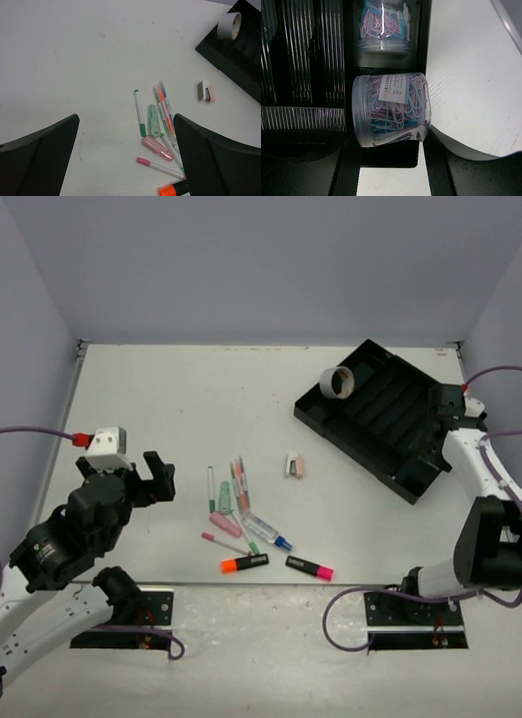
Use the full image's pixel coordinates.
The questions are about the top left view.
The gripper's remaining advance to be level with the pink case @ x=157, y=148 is 3 in.
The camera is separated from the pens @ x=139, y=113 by 16 in.
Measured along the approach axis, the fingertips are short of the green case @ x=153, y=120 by 6 in.
